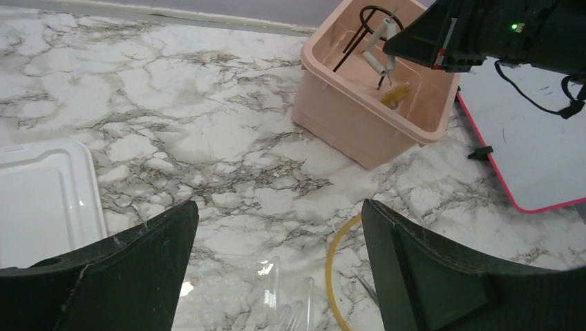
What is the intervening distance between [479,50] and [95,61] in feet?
1.659

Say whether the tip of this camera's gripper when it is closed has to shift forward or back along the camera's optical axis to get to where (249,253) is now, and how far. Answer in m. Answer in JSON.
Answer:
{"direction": "forward", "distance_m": 0.237}

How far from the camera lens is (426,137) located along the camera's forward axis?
369 millimetres

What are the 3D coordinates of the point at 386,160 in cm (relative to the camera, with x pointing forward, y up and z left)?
(44.9, 1.3, -13.6)

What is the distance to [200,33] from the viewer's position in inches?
20.85

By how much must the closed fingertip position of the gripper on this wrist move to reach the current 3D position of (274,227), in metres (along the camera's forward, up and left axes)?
(0.263, -0.062, 0.022)

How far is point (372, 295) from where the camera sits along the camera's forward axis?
0.410m

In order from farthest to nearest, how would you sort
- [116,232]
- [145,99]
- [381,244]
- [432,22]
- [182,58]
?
1. [182,58]
2. [145,99]
3. [116,232]
4. [432,22]
5. [381,244]

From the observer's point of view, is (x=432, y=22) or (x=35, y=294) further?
(x=432, y=22)

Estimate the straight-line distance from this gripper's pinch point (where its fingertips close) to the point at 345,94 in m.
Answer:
0.260

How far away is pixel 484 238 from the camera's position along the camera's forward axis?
51.7 cm

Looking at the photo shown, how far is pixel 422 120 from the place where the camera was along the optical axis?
0.466m

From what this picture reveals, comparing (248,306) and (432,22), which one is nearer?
(432,22)

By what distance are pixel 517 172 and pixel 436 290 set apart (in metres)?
0.596

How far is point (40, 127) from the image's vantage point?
378 mm

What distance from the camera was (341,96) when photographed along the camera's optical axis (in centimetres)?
38.8

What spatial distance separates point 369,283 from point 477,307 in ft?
1.270

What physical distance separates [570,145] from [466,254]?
61.9cm

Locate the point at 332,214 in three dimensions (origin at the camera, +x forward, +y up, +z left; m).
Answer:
(0.449, -0.069, -0.055)

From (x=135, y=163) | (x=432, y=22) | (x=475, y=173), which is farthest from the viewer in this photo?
(x=475, y=173)

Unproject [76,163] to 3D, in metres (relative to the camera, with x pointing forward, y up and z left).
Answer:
(0.360, 0.007, 0.267)

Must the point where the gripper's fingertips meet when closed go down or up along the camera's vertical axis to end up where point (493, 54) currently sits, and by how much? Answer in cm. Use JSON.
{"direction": "up", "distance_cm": 12.5}

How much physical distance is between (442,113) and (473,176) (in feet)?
0.802

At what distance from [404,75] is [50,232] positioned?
0.623 meters

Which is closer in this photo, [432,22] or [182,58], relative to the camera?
[432,22]

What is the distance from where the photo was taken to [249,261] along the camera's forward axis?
0.382m

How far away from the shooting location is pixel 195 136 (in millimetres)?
437
